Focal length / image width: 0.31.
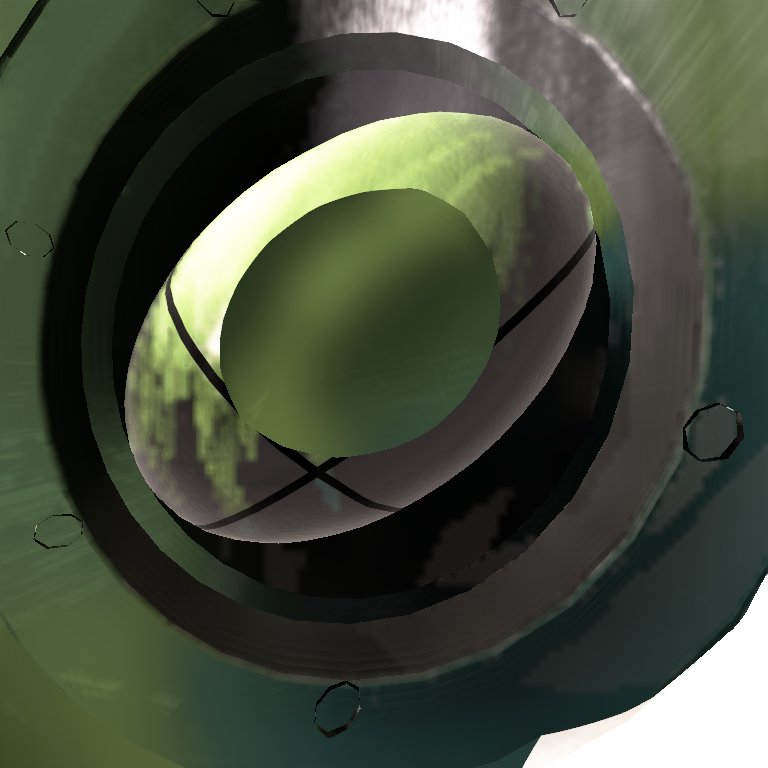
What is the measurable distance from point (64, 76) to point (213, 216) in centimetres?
1.5

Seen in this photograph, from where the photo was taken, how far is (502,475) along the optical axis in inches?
0.95

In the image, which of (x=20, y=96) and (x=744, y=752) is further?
(x=744, y=752)

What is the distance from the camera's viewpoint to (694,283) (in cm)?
1.8

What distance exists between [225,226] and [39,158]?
0.028 m

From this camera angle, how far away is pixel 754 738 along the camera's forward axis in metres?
0.567

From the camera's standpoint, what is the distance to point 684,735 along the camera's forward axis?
60.8cm

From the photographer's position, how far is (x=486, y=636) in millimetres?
20

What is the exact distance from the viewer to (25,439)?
2.8 cm

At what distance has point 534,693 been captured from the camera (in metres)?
0.015

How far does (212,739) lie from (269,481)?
0.056ft

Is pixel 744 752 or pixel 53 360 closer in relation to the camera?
pixel 53 360

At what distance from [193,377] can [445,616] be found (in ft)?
0.082

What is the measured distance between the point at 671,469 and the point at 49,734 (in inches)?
1.57

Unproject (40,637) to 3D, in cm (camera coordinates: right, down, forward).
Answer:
(-2.6, 1.9, 2.1)

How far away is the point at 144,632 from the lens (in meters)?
0.024

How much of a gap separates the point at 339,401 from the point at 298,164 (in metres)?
0.019

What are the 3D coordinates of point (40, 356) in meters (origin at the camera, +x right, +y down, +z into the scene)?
(-0.038, -0.003, 0.031)

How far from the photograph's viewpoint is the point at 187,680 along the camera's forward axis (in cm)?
2.2

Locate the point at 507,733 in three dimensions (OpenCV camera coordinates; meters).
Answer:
(0.006, 0.018, 0.015)
